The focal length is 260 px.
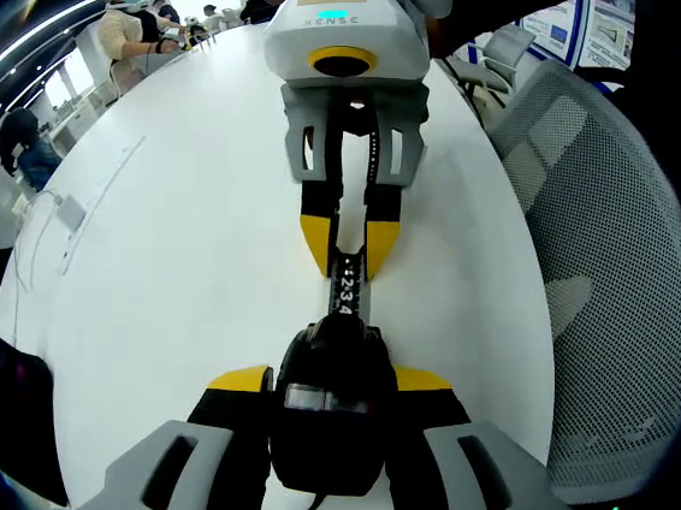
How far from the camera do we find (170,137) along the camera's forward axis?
13.16 inches

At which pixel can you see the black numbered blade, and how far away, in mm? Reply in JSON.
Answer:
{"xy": [348, 290], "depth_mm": 180}

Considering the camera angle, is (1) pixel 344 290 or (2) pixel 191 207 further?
(2) pixel 191 207

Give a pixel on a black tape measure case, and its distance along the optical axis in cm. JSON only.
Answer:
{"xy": [332, 404], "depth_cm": 7.0}

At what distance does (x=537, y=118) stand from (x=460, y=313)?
266 mm

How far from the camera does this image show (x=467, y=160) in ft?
0.835

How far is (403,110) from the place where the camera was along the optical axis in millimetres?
128

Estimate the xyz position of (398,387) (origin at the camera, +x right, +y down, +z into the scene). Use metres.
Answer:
(0.022, 0.051, 0.087)

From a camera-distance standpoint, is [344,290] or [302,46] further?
[344,290]

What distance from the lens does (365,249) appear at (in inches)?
6.97

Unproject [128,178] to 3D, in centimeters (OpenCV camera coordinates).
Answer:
(-34.5, -12.3, 29.3)

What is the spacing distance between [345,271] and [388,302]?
39mm

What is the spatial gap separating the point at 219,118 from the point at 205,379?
1.245 ft

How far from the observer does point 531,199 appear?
0.233 m

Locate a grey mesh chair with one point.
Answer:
(607, 260)

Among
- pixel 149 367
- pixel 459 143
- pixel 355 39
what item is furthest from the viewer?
pixel 459 143

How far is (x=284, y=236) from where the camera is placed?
0.710 ft

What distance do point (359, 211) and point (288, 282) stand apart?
8.8 centimetres

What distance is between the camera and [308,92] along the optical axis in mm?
130

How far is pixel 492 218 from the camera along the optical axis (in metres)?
0.214
